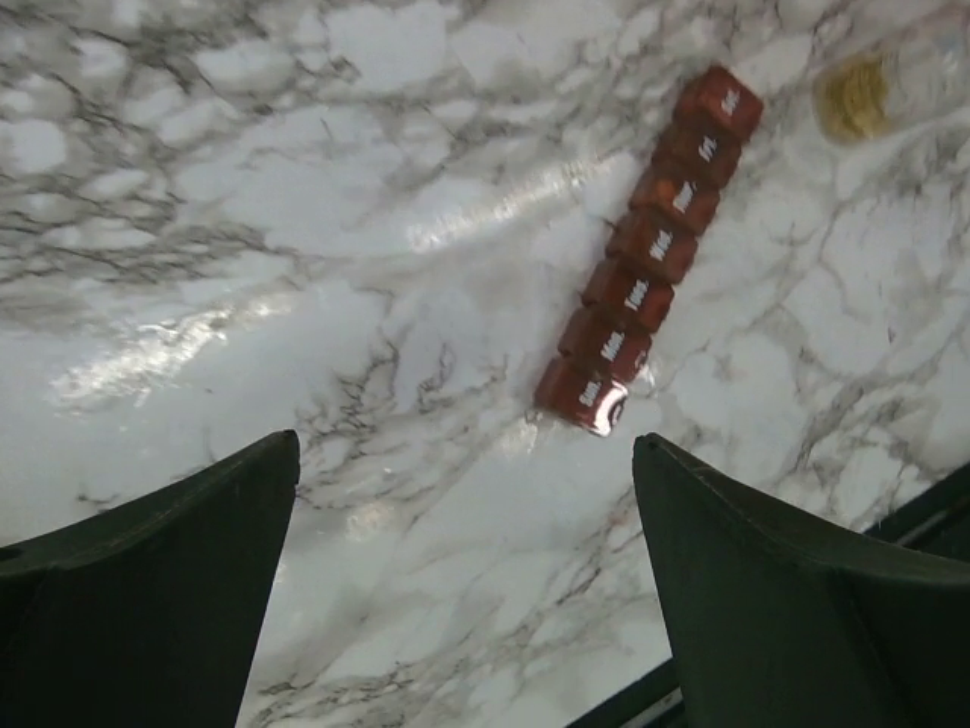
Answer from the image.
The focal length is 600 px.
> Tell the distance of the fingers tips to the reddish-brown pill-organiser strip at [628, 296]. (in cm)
17.2
